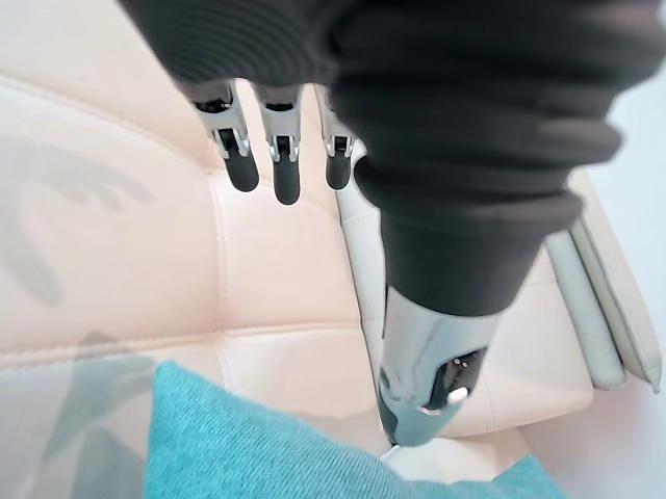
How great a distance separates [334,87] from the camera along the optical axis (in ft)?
0.180

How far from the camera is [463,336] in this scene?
0.204 ft

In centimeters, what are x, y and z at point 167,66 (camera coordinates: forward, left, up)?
(7.4, 4.1, 4.5)

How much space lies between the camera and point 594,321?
505 millimetres

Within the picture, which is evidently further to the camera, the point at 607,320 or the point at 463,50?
the point at 607,320

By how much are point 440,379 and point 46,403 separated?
208 millimetres

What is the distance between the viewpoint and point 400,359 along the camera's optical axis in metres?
0.074

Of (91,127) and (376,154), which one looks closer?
(376,154)

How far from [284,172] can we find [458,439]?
0.514 meters

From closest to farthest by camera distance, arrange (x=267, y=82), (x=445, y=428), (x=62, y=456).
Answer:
1. (x=267, y=82)
2. (x=62, y=456)
3. (x=445, y=428)

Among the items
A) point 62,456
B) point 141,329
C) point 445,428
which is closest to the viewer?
point 62,456

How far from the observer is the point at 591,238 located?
0.541 meters

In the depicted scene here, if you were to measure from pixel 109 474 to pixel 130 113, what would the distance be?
0.266 m

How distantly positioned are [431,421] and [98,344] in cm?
20.5

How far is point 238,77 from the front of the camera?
0.073m

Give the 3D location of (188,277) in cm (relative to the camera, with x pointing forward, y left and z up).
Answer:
(26.9, 12.9, -1.7)

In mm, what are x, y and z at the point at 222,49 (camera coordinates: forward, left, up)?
(64, 24, 42)

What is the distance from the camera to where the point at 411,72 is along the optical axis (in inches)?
1.79

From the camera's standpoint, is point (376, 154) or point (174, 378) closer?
point (376, 154)

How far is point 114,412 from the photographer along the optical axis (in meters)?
0.190

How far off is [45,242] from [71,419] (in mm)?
104

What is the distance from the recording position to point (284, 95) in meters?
0.123

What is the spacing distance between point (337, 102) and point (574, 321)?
60.5 cm
